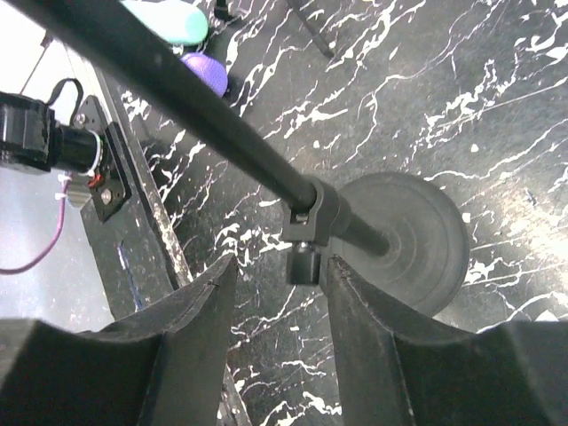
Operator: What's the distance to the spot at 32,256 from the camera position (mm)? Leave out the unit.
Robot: 599
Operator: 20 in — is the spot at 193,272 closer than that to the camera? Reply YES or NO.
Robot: YES
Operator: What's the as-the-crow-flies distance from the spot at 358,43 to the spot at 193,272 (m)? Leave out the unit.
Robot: 0.280
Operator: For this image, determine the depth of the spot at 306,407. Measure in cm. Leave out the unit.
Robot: 29.4
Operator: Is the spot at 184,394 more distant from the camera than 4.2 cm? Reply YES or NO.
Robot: YES
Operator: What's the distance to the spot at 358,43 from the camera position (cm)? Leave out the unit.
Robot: 29.7
